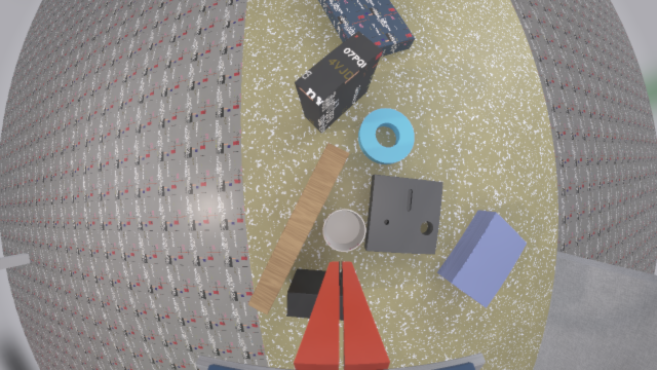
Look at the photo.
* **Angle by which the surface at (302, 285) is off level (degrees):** 90
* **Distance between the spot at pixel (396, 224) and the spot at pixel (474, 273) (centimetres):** 13
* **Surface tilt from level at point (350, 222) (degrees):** 1
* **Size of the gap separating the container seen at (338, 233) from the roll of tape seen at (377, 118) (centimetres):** 7
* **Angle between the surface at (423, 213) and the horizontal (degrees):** 0
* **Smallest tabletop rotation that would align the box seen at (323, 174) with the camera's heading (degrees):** 23
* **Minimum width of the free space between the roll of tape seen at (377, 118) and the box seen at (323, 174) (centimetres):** 3
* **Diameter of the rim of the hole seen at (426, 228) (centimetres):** 2
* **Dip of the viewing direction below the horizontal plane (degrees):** 88
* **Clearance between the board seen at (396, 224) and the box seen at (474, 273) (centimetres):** 3
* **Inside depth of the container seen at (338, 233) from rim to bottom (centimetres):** 3
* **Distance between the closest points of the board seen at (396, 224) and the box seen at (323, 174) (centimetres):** 4
